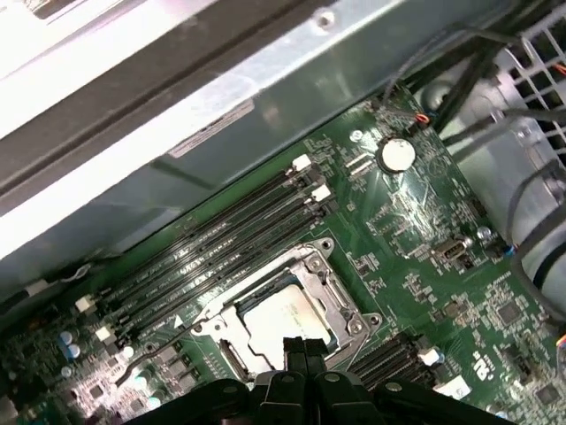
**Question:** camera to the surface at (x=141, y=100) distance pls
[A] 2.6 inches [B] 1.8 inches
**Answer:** A

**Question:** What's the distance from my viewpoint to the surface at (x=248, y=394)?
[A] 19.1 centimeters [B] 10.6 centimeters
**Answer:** B

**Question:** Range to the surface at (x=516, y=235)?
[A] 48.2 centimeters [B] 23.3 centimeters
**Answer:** B

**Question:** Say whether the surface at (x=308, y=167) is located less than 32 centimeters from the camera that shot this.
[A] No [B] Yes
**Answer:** B

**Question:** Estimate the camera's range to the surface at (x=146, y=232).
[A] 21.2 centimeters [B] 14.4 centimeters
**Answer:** A

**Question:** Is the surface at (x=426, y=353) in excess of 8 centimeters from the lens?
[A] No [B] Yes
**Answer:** B

